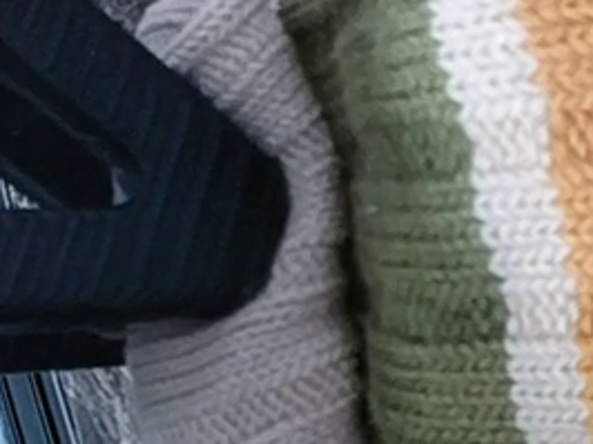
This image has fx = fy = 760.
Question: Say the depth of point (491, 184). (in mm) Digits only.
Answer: 58

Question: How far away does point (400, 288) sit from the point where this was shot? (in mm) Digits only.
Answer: 68

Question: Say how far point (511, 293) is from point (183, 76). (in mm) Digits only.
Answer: 38

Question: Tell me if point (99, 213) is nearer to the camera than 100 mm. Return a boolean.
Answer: True

